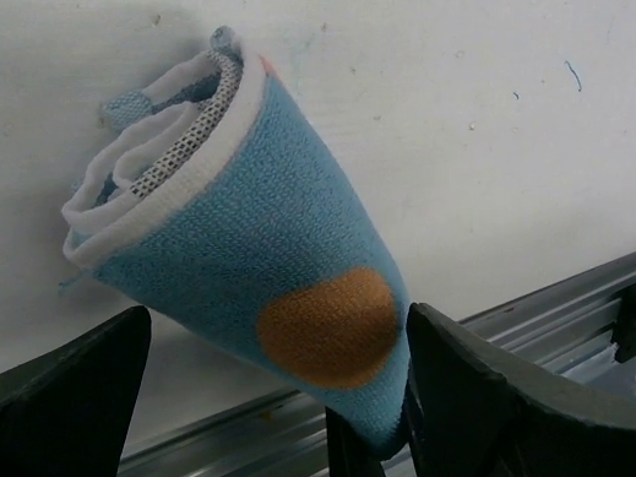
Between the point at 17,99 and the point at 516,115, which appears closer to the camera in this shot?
the point at 17,99

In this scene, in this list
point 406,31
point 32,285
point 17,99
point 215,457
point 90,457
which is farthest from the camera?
point 215,457

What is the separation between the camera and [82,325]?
0.17 meters

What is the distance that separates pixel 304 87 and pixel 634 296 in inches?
13.01

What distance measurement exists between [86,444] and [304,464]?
0.594 feet

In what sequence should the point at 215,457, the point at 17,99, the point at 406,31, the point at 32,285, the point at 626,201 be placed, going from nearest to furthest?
the point at 17,99
the point at 32,285
the point at 406,31
the point at 215,457
the point at 626,201

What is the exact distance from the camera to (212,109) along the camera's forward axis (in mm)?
105

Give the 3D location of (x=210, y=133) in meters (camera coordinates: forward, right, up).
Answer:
(0.103, -0.023, 0.023)

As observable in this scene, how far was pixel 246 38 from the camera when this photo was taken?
0.527 feet

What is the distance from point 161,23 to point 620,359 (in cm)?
42.7

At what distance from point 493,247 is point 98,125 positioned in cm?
21.5

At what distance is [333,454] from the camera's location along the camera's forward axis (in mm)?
171

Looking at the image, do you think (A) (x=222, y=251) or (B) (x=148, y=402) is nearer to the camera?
(A) (x=222, y=251)

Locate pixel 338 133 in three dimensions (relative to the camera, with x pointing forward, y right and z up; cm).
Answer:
(19.3, 0.8, 4.3)

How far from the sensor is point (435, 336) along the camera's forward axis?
0.12 m

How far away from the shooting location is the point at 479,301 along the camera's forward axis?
286 mm

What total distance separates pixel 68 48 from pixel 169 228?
0.242ft

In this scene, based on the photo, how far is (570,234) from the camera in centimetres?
31.0

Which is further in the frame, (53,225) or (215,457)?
(215,457)

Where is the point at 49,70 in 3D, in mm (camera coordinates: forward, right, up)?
(135, -78, 49)

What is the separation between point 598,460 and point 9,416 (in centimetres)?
8.3

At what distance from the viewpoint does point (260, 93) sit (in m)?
0.10

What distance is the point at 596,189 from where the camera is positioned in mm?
306
